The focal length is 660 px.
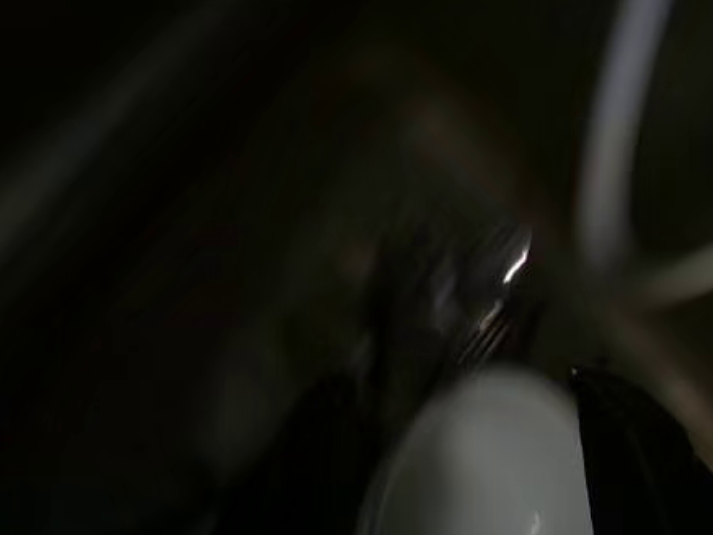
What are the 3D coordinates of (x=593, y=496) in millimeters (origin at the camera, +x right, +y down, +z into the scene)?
(35, 34, 93)

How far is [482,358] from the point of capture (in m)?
0.326

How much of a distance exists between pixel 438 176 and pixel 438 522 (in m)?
0.168

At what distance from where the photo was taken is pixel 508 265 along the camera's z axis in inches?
13.48

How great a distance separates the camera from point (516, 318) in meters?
0.342

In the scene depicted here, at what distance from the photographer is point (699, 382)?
0.410m

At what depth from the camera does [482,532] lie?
0.289m

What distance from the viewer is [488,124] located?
1.121ft

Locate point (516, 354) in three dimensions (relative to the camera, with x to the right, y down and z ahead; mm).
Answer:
(83, 45, 339)

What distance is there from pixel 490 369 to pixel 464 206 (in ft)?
0.277

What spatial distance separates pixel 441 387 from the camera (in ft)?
1.024

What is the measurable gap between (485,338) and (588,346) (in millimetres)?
92

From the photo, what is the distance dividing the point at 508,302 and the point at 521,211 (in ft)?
0.164

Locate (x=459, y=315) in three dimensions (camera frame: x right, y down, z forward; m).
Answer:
(0.051, 0.024, 0.327)

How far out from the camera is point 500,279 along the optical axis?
0.339m

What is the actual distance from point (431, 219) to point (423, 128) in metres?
0.049

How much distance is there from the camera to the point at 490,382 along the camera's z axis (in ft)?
1.037
